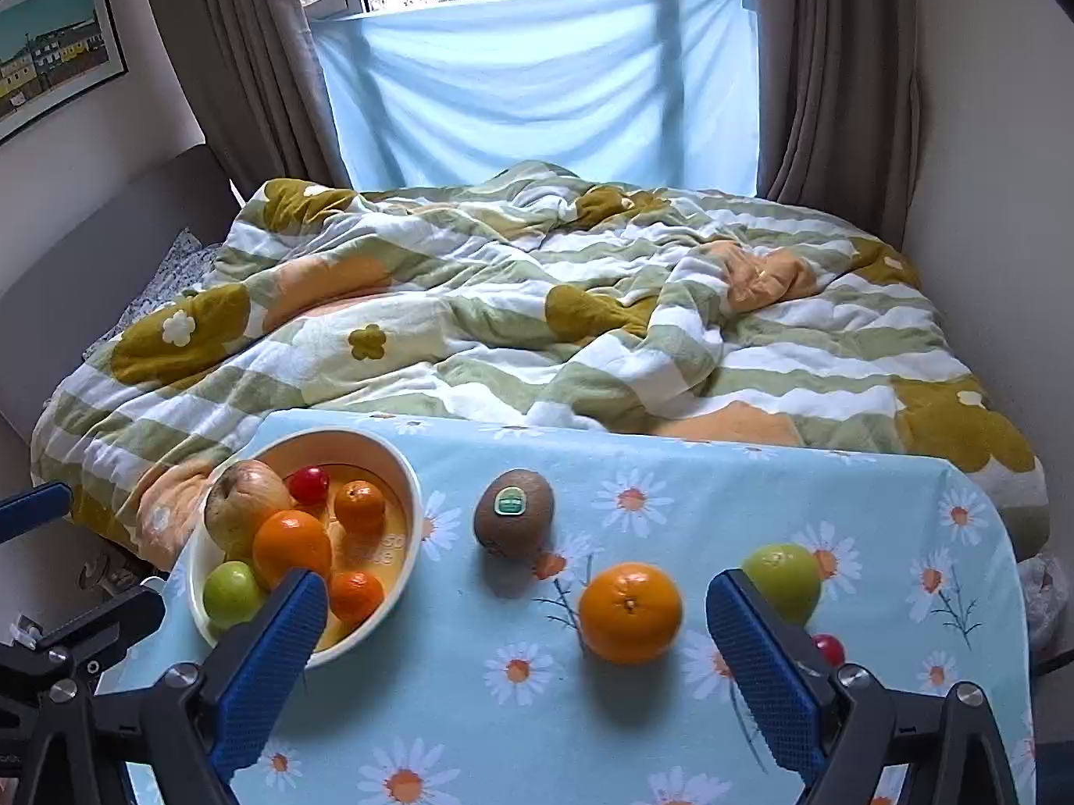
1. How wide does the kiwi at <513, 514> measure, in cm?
I'd put it at 4.8cm.
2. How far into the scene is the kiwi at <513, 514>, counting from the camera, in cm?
The camera is 29.8cm from the kiwi at <513, 514>.
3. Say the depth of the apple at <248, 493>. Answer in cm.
Looks like 29.8cm.
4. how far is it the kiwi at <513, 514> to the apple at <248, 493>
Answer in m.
The distance is about 0.185m.
